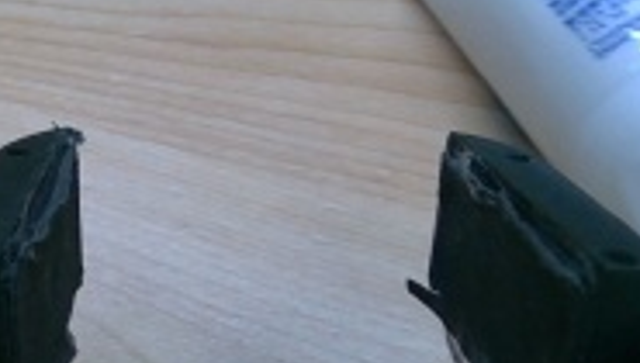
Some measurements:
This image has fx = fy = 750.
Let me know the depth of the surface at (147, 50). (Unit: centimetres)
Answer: around 17.8 cm
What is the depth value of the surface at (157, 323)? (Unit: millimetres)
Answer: around 136 mm
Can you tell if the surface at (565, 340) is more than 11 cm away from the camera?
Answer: no
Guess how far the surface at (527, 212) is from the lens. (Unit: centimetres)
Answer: around 8.5 cm
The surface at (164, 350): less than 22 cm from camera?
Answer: yes
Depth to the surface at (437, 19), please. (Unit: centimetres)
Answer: around 19.0 cm
